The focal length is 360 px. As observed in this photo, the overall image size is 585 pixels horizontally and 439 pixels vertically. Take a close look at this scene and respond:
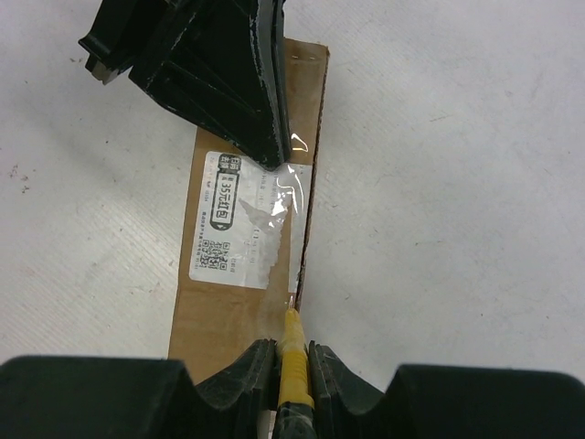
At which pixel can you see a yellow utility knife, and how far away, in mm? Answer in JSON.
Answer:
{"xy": [294, 365], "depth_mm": 108}

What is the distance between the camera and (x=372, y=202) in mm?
275

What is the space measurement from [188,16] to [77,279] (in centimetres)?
21.9

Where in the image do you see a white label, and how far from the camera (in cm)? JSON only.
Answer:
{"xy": [232, 225], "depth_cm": 19.8}

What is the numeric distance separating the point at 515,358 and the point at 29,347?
0.37 meters

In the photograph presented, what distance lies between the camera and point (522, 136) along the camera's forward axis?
0.28 meters

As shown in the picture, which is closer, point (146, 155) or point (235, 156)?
point (235, 156)

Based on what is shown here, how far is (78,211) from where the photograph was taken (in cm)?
27.3

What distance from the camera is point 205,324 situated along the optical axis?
0.20 metres

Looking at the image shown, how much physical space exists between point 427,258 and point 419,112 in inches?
4.42

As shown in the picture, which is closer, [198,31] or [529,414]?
[529,414]

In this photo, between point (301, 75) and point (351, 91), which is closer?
point (301, 75)

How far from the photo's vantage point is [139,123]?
0.27 meters

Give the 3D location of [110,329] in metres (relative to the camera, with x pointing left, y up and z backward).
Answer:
(0.137, -0.085, -0.271)

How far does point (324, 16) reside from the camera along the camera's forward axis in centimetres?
27.7

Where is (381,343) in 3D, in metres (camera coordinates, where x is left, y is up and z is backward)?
(-0.070, -0.096, -0.274)

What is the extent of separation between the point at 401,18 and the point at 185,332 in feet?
0.90

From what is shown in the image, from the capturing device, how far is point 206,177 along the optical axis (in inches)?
7.82

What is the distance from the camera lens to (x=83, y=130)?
27.4 cm
